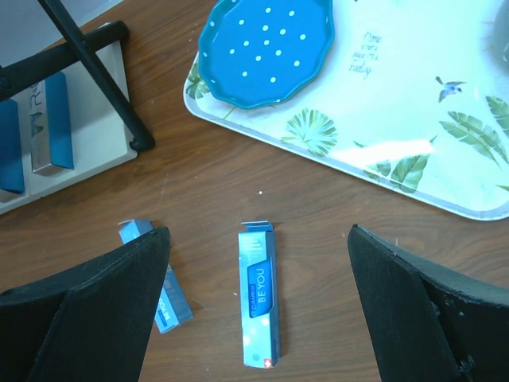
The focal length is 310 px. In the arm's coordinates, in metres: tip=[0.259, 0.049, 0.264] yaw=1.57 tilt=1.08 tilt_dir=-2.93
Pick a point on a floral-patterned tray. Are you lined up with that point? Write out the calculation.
Floral-patterned tray: at (403, 111)
Spot straight below the gripper: (336, 242)
Error right in the picture ~ 0.085 m
Error up in the picture ~ 0.150 m
Picture right, in the arm's axes = (cos(yaw), sin(yaw)) = (cos(1.57), sin(1.57)) = (0.001, 1.000)
Picture up, in the arm's axes = (-sin(yaw), cos(yaw)) = (-1.000, 0.001)
Move = error right * picture right + error up * picture up = 0.085 * (0.001, 1.000) + 0.150 * (-1.000, 0.001) = (-0.150, 0.085) m
New position = tip + move = (0.259, 0.049) + (-0.150, 0.085) = (0.109, 0.134) m
Distance to move = sqrt((-0.150)**2 + 0.085**2) = 0.172 m
Lined up (within 0.02 m)? 0.172 >= 0.02, so no
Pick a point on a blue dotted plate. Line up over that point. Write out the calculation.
Blue dotted plate: at (264, 48)
Spot straight below the gripper: (336, 242)
Error right in the picture ~ -0.082 m
Error up in the picture ~ 0.261 m
Picture right, in the arm's axes = (cos(yaw), sin(yaw)) = (cos(1.57), sin(1.57)) = (0.001, 1.000)
Picture up, in the arm's axes = (-sin(yaw), cos(yaw)) = (-1.000, 0.001)
Move = error right * picture right + error up * picture up = -0.082 * (0.001, 1.000) + 0.261 * (-1.000, 0.001) = (-0.261, -0.082) m
New position = tip + move = (0.259, 0.049) + (-0.261, -0.082) = (-0.002, -0.033) m
Distance to move = sqrt((-0.261)**2 + (-0.082)**2) = 0.274 m
Lined up to begin with (within 0.02 m)? 0.274 >= 0.02, so no
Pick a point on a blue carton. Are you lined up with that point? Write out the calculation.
Blue carton: at (257, 242)
Spot straight below the gripper: (336, 242)
Error right in the picture ~ -0.090 m
Error up in the picture ~ 0.000 m
Picture right, in the arm's axes = (cos(yaw), sin(yaw)) = (cos(1.57), sin(1.57)) = (0.001, 1.000)
Picture up, in the arm's axes = (-sin(yaw), cos(yaw)) = (-1.000, 0.001)
Move = error right * picture right + error up * picture up = -0.090 * (0.001, 1.000) + 0.000 * (-1.000, 0.001) = (0.000, -0.090) m
New position = tip + move = (0.259, 0.049) + (0.000, -0.090) = (0.259, -0.041) m
Distance to move = sqrt(0.000**2 + (-0.090)**2) = 0.090 m
Lined up (within 0.02 m)? 0.090 >= 0.02, so no
